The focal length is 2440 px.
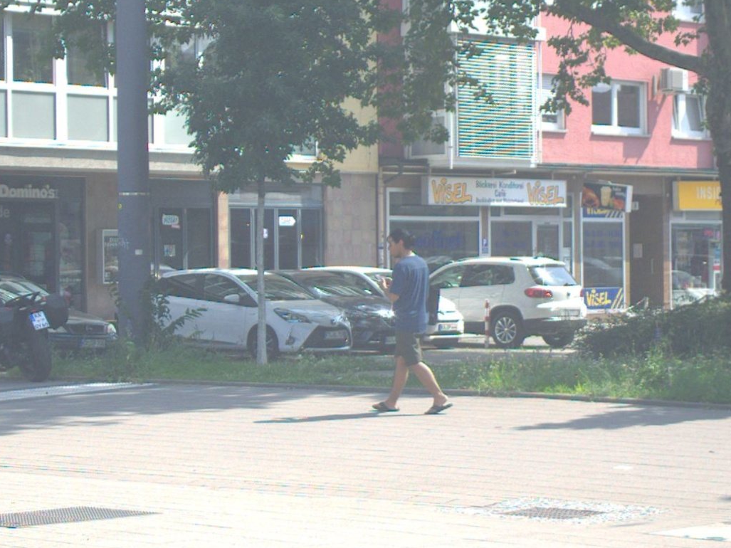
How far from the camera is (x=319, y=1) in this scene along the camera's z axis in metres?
29.0

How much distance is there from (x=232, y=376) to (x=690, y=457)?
875 centimetres

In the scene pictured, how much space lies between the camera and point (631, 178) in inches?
2207

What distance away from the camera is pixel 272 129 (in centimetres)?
2787

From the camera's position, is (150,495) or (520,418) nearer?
(150,495)

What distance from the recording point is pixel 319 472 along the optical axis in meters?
17.3

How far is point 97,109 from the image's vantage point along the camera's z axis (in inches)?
1692

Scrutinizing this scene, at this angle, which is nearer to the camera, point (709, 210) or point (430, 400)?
point (430, 400)

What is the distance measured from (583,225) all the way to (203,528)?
43.5 m

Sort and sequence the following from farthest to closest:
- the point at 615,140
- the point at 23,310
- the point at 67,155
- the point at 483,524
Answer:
the point at 615,140, the point at 67,155, the point at 23,310, the point at 483,524

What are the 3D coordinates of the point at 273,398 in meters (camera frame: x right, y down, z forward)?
(-0.88, 1.18, 23.22)

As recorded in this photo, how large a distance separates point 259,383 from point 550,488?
915 cm

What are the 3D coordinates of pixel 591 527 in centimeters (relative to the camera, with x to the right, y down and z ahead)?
(128, 143, 1392)

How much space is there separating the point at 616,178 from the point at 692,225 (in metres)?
4.26

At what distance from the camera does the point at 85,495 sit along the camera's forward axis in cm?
1527

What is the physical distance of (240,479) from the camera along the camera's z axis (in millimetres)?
17073

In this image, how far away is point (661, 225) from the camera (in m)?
59.7

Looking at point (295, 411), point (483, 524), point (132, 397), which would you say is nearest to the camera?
point (483, 524)

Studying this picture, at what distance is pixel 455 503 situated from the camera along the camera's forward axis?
15.3 m

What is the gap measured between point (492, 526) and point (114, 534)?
2.26m

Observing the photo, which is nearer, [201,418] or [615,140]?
[201,418]

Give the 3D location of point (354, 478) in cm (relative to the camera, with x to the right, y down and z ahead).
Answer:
(-8, 140, 1682)

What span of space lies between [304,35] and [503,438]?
1001 cm
